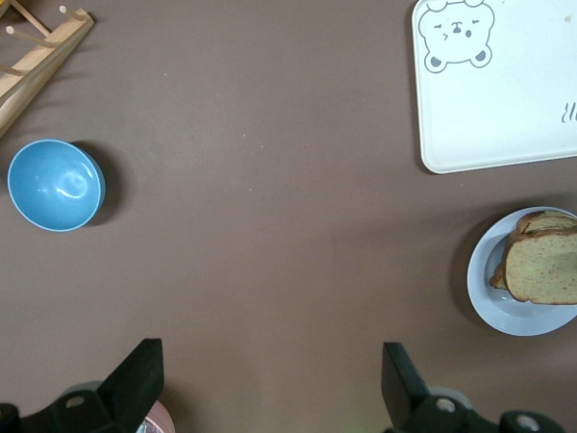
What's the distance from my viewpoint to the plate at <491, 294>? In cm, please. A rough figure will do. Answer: 61
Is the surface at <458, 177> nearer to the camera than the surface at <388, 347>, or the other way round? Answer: surface at <388, 347>
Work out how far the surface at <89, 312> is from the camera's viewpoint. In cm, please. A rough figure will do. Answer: 64
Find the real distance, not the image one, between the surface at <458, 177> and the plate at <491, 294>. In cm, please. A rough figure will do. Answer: 21
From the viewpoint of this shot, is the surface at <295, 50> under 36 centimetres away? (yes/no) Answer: no
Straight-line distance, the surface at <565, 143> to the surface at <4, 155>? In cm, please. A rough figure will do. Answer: 90
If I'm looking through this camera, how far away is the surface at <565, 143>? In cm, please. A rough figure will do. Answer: 59
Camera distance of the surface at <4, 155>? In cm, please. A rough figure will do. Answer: 59
